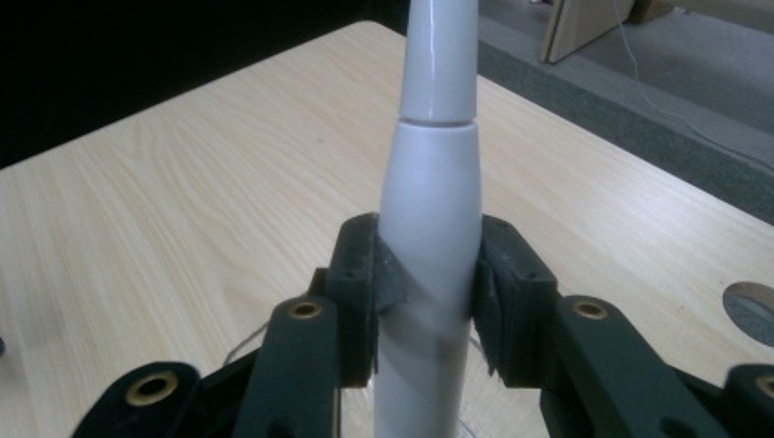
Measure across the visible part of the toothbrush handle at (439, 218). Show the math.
Real size ≈ 2.2 cm
Edges: (380, 217), (481, 220)
Size in the image = √((481 - 380)² + (220 - 217)²) = 101 px
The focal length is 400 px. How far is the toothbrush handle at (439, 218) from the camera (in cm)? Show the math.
Distance = focal length × real size / size in the image = 400 × 2.2 / 101 = 8.7 cm
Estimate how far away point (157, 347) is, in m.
0.27
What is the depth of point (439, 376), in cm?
9.6
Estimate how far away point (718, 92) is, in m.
1.42
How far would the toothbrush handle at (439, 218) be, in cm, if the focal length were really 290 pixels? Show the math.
Distance = focal length × real size / size in the image = 290 × 2.2 / 101 = 6.3 cm
